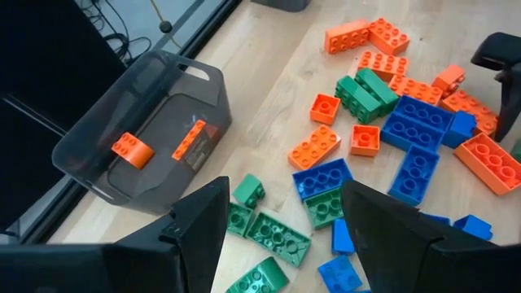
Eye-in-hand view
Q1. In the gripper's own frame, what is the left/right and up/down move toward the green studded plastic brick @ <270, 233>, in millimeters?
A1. 2 mm left, then 133 mm down

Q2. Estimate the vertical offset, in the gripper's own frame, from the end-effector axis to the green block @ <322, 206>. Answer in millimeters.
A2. 110 mm down

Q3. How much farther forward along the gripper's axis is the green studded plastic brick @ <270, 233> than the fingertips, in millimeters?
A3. 148 mm

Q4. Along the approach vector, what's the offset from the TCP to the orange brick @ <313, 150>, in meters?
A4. 0.213 m

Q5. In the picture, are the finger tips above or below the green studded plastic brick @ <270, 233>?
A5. Above

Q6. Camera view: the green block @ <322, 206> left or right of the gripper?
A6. Right

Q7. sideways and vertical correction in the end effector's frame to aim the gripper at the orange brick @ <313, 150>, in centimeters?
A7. 5.3 cm right, then 5.9 cm down

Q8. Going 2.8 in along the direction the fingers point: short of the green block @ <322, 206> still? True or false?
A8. True

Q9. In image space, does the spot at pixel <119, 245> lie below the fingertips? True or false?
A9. True

